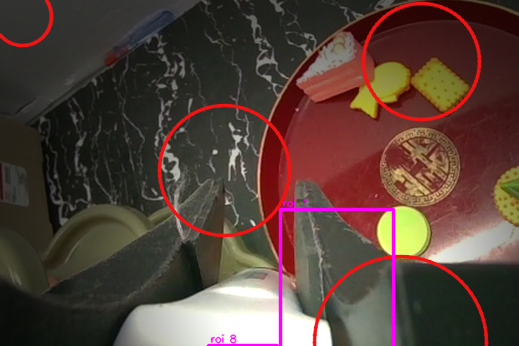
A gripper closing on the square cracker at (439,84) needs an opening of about 0.033 m.
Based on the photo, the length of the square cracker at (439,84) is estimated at 0.047 m.
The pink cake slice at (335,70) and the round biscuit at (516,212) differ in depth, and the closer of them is the round biscuit.
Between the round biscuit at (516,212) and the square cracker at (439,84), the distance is 0.127 m.
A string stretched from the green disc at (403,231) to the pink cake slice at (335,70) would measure 0.155 m.
